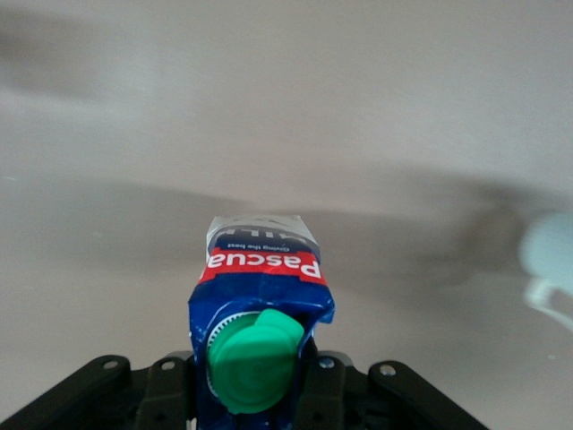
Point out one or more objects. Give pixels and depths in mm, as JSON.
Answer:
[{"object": "milk", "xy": [261, 282], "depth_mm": 125}]

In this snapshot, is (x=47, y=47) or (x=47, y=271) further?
(x=47, y=271)

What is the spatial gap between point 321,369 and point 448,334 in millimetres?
390

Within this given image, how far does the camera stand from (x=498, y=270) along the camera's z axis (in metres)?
0.421

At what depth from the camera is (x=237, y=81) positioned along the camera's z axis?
35.5 centimetres

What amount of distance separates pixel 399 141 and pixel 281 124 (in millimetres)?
130

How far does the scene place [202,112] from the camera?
360mm

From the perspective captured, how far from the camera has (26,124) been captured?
1.161ft

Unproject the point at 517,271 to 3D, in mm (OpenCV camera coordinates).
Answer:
(281, 65, 423)

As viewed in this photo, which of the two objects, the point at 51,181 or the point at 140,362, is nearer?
the point at 51,181

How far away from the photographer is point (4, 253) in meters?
0.384

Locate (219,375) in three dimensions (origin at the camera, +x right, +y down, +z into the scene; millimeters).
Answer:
(-22, 50, 111)

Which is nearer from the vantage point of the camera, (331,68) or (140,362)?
(331,68)

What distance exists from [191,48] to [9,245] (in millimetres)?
294

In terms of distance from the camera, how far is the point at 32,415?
8.9cm

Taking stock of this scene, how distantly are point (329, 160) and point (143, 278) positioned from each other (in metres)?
0.251

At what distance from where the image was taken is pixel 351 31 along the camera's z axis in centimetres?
35.0

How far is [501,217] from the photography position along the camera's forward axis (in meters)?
0.406
